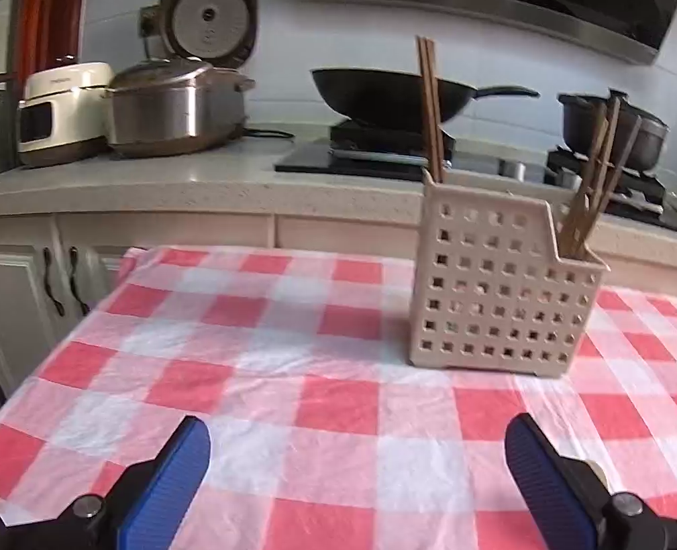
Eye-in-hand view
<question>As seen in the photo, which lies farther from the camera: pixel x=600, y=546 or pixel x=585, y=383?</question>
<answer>pixel x=585, y=383</answer>
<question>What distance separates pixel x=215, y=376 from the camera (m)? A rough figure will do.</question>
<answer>0.30</answer>
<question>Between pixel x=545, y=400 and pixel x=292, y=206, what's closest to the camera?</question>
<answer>pixel x=545, y=400</answer>
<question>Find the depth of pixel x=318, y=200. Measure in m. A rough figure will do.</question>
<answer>0.50</answer>
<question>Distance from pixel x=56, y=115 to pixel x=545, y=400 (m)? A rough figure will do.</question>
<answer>0.98</answer>
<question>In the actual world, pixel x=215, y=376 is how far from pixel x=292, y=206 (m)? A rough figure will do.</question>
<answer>0.26</answer>
